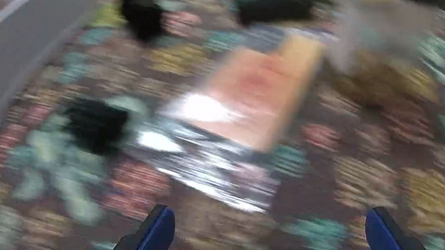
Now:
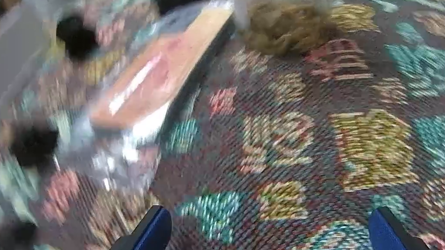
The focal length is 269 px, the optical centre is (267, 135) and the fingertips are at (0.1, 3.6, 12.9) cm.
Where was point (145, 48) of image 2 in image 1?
[232, 56]
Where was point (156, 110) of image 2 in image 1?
[261, 128]
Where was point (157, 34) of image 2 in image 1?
[242, 44]
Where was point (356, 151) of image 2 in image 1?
[419, 201]
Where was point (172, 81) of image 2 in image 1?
[277, 104]
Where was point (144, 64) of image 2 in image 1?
[239, 75]
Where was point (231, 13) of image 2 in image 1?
[325, 52]
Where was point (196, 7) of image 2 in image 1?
[281, 27]
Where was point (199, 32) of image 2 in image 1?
[296, 61]
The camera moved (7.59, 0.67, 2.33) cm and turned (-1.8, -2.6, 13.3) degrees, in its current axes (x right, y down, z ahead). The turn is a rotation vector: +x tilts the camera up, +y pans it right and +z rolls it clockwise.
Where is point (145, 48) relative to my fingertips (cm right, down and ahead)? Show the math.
In image 1: (232, 56)
Lens distortion: too large to triangulate
Estimated depth ≈ 21.7 cm
Right of the camera ≈ -11.1 cm
Down from the camera ≈ -7.9 cm
Offset = (right, down, depth) - fingertips = (-11.1, -7.9, 21.7) - (0.1, 3.6, 12.9) = (-11.2, -11.5, 8.8) cm
If I closed now, would that point be between the fingertips? no
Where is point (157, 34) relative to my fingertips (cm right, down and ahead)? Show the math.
In image 1: (242, 44)
Lens distortion: too large to triangulate
Estimated depth ≈ 23.0 cm
Right of the camera ≈ -10.6 cm
Down from the camera ≈ -9.8 cm
Offset = (right, down, depth) - fingertips = (-10.6, -9.8, 23.0) - (0.1, 3.6, 12.9) = (-10.7, -13.4, 10.1) cm
If I closed now, would that point be between the fingertips? no
